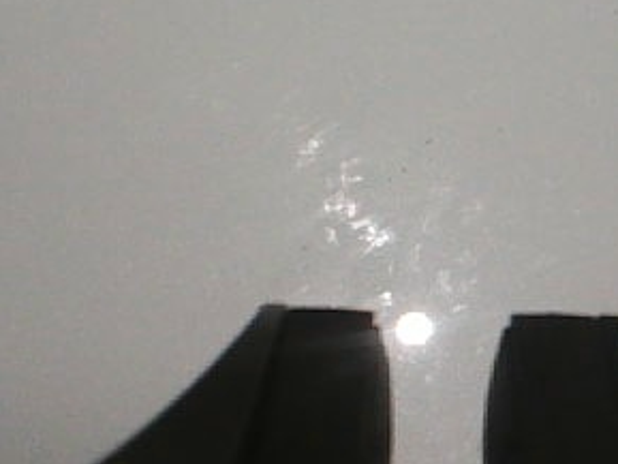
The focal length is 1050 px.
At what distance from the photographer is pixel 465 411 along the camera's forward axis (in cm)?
35.8

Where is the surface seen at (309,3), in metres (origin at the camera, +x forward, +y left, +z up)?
(0.490, 0.000, 0.107)

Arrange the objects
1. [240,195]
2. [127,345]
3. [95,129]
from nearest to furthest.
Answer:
1. [127,345]
2. [240,195]
3. [95,129]

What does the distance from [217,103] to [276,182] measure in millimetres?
55

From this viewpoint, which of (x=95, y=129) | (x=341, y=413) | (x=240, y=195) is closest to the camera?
(x=341, y=413)

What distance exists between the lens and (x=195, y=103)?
46.1 cm

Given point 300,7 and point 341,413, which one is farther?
point 300,7

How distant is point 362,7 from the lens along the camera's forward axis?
19.04 inches

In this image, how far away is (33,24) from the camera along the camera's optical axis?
0.505 metres

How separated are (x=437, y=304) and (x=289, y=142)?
102 mm

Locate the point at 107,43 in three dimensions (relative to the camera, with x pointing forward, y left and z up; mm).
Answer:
(491, 91, 86)

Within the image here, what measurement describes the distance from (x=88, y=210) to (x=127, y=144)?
0.035 m

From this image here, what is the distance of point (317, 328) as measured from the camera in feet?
0.361

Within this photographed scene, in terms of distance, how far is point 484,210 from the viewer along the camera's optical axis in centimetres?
40.5

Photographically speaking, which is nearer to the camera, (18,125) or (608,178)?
(608,178)

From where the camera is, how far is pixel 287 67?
467 millimetres

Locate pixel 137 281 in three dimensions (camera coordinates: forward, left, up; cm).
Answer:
(41.0, 6.3, -1.8)

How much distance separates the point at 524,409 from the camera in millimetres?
95

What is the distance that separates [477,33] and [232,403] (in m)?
0.390

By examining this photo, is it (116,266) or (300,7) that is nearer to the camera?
(116,266)

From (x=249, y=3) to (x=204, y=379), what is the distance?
411mm

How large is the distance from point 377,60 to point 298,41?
0.129 ft

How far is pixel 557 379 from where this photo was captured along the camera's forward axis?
0.100 meters
